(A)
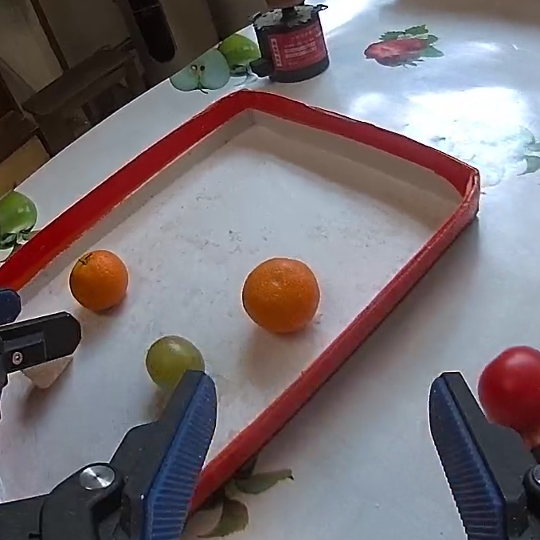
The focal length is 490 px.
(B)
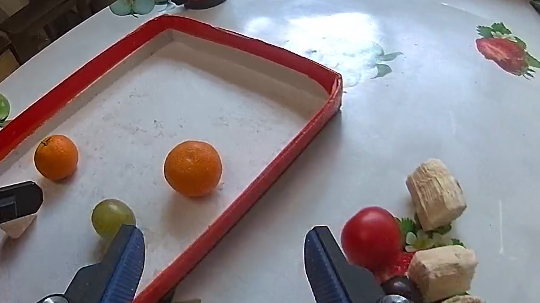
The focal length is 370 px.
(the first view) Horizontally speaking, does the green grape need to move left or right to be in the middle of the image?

right

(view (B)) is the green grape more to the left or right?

left

